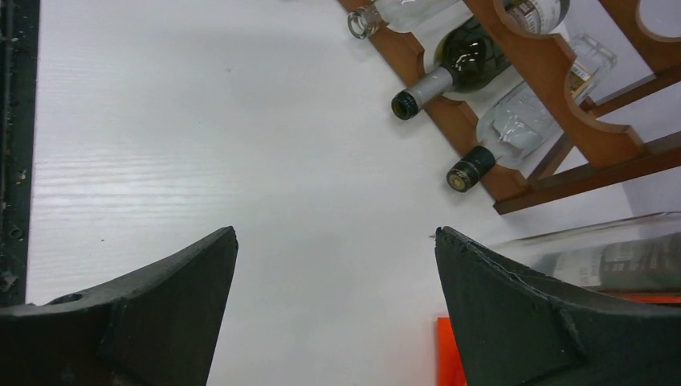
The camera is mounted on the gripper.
Which side edge, left or right, would the bottle at x=474, y=59 leave the frame through if it took the longest horizontal path out?
left
Taking the top-left corner as the origin, which would have the minimum y pixel coordinate, the black cap at x=476, y=164 or the bottle at x=474, y=59?
the bottle
